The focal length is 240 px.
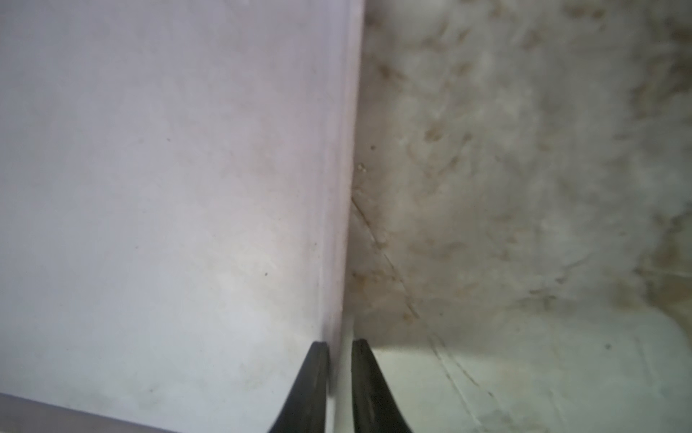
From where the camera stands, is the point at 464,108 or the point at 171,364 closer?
the point at 464,108

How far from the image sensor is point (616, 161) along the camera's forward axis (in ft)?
0.221

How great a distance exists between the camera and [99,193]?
8.8cm

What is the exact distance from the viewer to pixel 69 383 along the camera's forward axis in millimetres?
133

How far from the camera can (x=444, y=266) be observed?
84 mm

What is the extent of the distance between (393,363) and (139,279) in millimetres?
110

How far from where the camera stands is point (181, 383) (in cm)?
12.0

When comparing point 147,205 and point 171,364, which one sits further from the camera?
point 171,364

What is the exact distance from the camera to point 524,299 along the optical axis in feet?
0.276

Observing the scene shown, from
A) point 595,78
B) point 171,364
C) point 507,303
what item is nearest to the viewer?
point 595,78

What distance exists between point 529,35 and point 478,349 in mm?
96

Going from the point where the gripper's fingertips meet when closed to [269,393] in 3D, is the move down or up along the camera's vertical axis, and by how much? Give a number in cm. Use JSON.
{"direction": "down", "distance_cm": 2.8}

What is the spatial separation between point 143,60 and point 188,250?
59 millimetres

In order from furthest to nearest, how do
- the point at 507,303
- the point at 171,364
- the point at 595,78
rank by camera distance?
the point at 171,364 → the point at 507,303 → the point at 595,78

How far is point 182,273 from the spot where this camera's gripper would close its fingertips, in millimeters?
70

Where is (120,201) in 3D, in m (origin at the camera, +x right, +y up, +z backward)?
(-0.080, 0.005, -0.088)

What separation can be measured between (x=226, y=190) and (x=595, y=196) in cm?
11.4

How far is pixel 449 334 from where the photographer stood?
3.66 inches

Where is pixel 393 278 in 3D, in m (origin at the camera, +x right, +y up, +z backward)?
(0.019, -0.021, -0.088)

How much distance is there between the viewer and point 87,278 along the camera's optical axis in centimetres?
10.4

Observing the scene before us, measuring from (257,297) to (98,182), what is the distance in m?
0.069

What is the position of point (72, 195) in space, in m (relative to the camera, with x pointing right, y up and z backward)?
(-0.100, 0.007, -0.090)

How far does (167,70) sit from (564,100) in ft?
0.366

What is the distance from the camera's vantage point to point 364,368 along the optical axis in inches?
3.02

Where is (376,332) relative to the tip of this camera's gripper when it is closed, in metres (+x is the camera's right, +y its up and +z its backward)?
(0.014, 0.007, -0.002)

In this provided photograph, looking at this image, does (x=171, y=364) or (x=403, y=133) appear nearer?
(x=403, y=133)

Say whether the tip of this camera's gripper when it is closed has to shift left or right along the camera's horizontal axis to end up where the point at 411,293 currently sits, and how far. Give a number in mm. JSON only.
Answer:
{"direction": "right", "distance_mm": 25}
